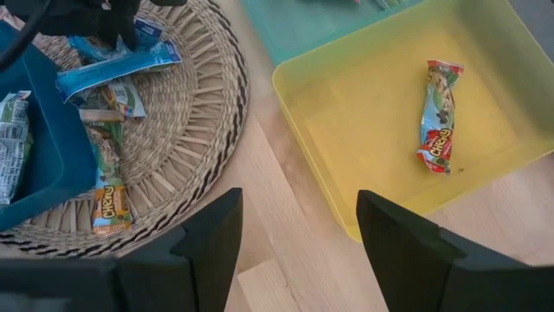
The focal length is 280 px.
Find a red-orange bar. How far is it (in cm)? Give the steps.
Pixel: (437, 117)
Opposite edges: (431, 170), (445, 62)
Size in the image = √((445 - 431)² + (170 - 62)²) = 109 px
Physical size ≈ 12.3 cm
Depth = focal length · physical size / size in the image = 280 · 12.3 / 109 = 31.6 cm
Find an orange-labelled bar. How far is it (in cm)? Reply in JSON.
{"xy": [111, 208], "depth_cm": 28.7}
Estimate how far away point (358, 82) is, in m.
0.34
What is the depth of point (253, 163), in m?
0.32
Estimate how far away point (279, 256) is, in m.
0.29
